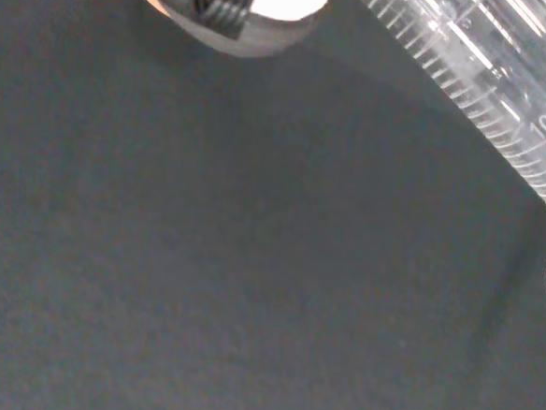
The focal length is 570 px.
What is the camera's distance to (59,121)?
0.282m

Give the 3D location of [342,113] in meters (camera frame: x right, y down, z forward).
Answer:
(0.036, -0.047, 0.295)

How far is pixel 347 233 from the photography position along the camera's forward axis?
0.296m

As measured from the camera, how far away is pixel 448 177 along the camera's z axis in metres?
0.300

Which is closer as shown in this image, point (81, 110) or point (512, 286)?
point (81, 110)

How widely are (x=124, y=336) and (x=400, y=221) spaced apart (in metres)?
0.152

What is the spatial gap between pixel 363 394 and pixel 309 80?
165mm

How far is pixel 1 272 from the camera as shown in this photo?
28.1cm

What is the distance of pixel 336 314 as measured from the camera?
11.63 inches

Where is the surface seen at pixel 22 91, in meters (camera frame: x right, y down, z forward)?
(-0.121, -0.055, 0.280)

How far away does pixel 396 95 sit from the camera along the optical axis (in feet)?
0.974

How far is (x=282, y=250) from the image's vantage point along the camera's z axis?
0.293m

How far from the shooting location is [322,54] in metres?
0.293

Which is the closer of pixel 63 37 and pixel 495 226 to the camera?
pixel 63 37

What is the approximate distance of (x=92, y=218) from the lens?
0.933 feet

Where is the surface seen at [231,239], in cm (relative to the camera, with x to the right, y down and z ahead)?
(-2.1, 1.7, 29.1)

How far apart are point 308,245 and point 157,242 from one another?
0.251 feet

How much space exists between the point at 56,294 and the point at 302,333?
0.124m

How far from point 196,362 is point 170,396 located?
0.021 meters

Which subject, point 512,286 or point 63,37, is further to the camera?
point 512,286

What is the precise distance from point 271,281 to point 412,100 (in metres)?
0.119
